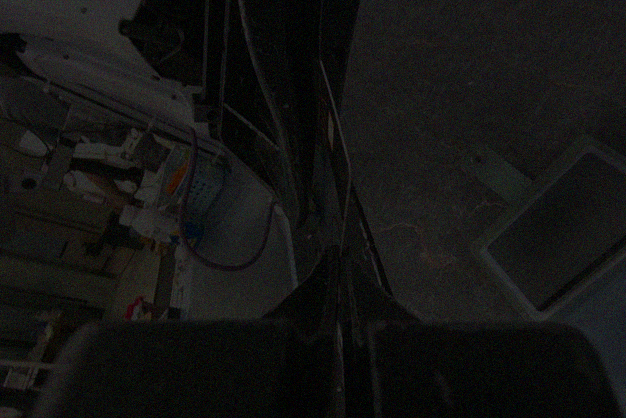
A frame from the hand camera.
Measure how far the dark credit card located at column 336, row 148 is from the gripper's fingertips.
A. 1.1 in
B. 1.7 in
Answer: B
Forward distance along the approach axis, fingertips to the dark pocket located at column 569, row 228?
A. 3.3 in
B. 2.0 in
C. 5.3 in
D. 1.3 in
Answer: B
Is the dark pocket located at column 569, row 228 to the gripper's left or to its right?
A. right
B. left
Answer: A
